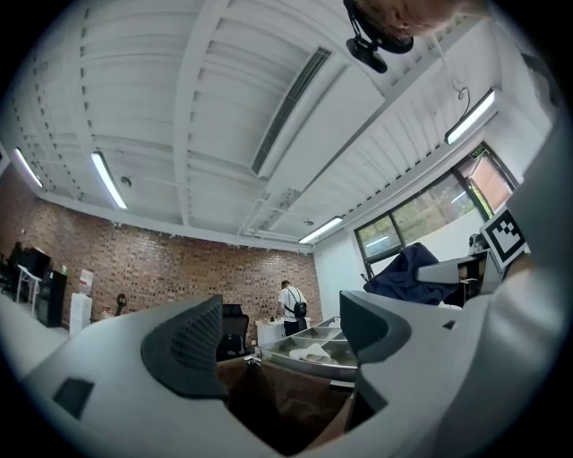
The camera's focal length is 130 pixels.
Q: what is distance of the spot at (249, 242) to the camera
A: About 312 cm.
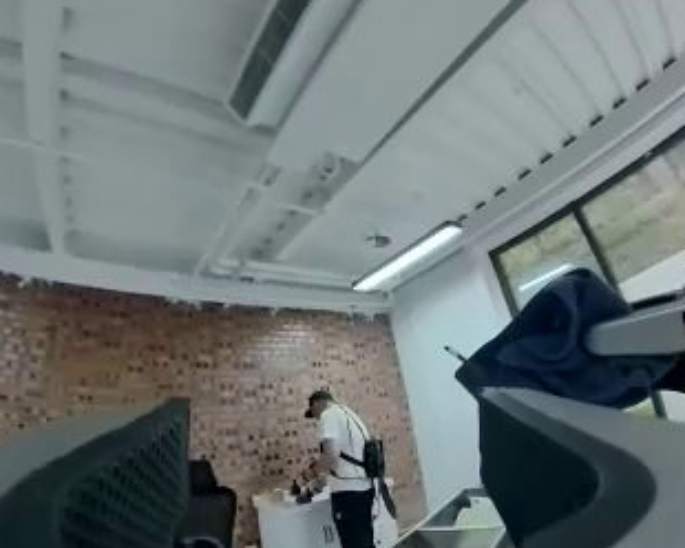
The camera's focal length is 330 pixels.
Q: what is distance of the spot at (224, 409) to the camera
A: About 263 cm.
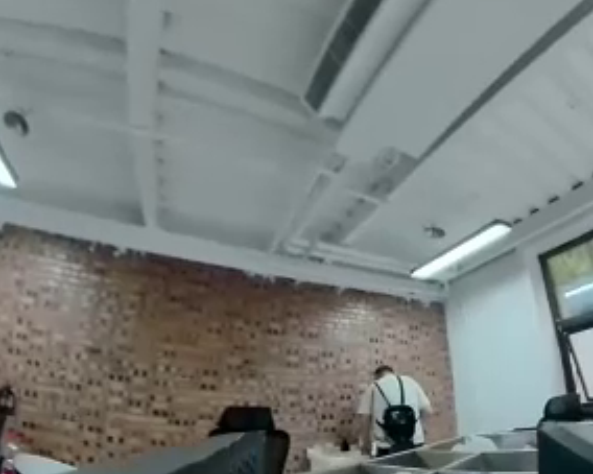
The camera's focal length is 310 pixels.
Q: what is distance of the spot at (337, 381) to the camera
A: About 296 cm.
